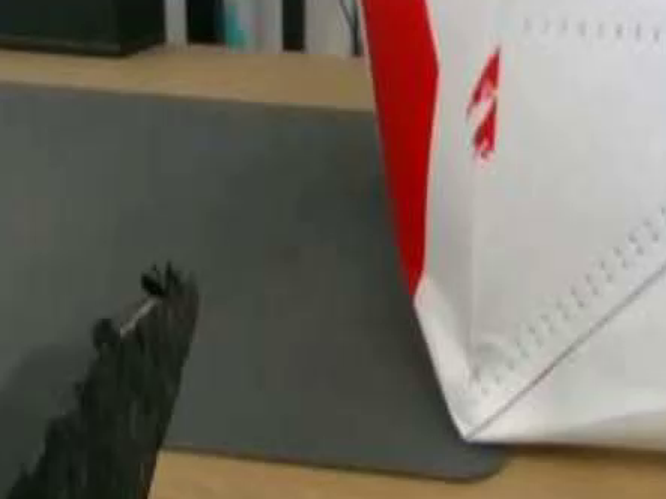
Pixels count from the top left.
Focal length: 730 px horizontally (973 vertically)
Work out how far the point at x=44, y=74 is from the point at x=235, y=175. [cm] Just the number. 30.3
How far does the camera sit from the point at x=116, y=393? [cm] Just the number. 11.0
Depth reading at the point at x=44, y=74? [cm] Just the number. 69.7
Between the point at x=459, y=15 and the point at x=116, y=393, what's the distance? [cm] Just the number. 13.8
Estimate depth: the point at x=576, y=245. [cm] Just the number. 20.6
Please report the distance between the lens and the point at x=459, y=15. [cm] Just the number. 21.0
